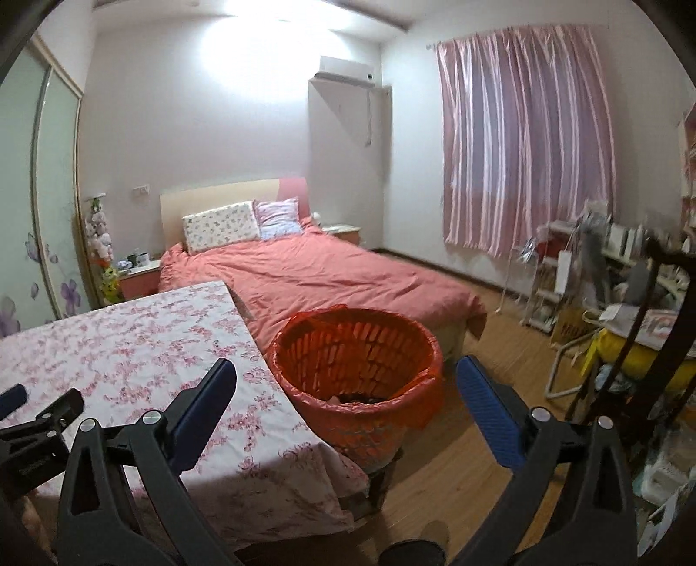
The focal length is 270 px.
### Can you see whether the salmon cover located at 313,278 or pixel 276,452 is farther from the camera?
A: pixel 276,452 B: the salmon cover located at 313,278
B

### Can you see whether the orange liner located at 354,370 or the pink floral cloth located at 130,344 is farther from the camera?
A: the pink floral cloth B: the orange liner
B

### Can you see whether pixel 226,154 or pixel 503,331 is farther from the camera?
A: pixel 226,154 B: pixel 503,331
A

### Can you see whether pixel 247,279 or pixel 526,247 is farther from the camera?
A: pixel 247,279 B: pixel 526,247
B

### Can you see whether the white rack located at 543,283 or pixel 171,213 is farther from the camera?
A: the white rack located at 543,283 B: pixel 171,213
B

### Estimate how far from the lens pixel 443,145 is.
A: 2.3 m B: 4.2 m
A

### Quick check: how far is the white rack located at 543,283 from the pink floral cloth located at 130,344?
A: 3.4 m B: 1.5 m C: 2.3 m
C

